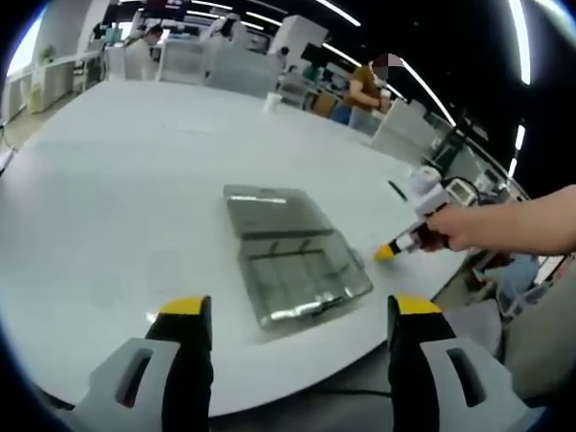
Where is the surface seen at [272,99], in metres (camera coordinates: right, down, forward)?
(-0.075, -0.536, 0.851)

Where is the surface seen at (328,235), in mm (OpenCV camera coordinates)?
(66, 33, 334)

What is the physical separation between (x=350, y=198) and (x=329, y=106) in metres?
4.245

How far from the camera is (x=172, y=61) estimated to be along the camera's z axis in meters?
1.177

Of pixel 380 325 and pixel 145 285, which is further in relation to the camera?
pixel 380 325

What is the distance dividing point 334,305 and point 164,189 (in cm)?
31.8

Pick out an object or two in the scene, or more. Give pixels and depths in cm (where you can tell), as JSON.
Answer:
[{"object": "clear plastic box", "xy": [299, 279]}, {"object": "white table", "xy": [124, 177], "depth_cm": 28.3}]

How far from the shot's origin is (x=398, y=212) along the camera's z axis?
60.5 cm

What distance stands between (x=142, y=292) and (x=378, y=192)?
69.7 cm

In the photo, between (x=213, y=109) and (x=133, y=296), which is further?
(x=213, y=109)

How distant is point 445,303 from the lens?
1558 mm

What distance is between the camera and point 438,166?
5.228 feet

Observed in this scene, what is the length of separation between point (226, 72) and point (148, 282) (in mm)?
1192

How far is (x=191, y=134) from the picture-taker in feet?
1.537

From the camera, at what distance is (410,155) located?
1.291m

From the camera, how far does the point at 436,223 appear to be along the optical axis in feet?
0.912

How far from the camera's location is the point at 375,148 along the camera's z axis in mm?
1135

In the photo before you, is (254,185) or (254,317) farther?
(254,185)
